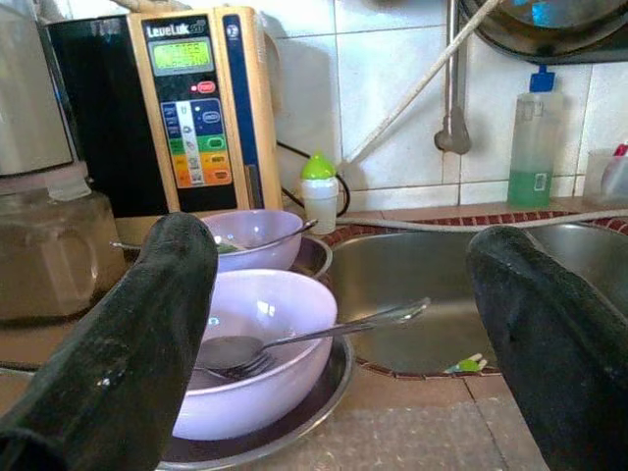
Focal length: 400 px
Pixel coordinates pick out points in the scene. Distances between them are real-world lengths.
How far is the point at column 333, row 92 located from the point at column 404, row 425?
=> approx. 19.1 inches
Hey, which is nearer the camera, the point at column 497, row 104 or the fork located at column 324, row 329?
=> the fork located at column 324, row 329
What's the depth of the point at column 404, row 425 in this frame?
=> approx. 9.4 inches
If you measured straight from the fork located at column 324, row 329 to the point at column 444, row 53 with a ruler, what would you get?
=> approx. 17.5 inches
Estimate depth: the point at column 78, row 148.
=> approx. 18.0 inches
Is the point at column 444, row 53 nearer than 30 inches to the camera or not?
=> yes
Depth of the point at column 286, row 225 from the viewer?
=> approx. 17.5 inches
